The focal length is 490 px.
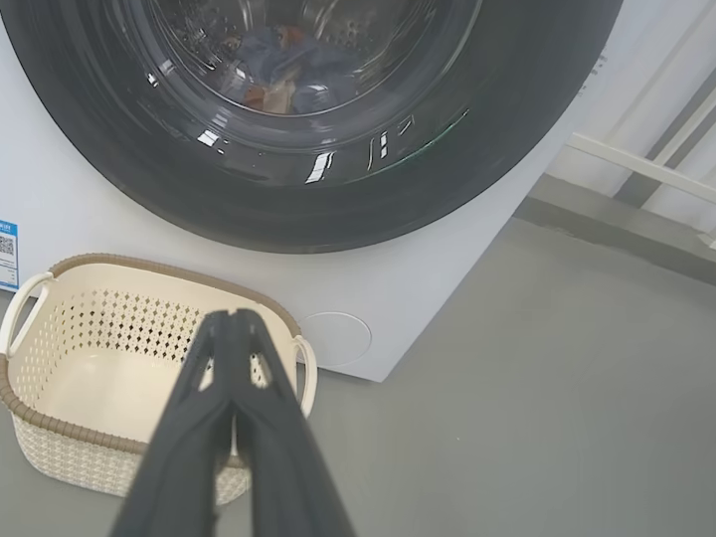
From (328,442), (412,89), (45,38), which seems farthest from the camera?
(328,442)

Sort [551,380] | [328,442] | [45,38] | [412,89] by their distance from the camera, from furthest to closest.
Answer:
[551,380] > [328,442] > [412,89] > [45,38]

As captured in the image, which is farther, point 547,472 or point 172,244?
point 547,472

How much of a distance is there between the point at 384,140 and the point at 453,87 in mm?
72

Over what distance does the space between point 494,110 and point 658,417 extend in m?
0.800

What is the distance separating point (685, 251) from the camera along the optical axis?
63.57 inches

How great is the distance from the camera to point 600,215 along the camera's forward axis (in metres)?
1.566

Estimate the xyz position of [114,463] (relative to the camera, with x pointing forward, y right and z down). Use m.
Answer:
(0.369, -0.195, 0.161)

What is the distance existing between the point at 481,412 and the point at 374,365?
0.672ft

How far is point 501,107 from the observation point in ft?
1.384

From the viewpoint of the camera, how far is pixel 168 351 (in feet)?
1.912

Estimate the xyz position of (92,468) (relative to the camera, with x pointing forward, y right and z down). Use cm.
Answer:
(37.6, -21.9, 17.1)

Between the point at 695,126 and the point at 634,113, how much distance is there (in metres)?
0.163

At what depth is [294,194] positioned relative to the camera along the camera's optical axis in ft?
1.484

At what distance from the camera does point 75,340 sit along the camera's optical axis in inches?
20.50

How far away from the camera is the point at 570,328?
1107 mm

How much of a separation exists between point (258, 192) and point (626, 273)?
1318 millimetres

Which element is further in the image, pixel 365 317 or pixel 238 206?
pixel 365 317

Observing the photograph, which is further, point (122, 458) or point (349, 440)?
point (349, 440)

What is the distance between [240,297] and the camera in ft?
1.803

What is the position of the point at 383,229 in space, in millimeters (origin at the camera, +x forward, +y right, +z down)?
(472, 22, -37)

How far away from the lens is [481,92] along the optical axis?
1.372 feet

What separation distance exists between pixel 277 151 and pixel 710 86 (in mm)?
1477
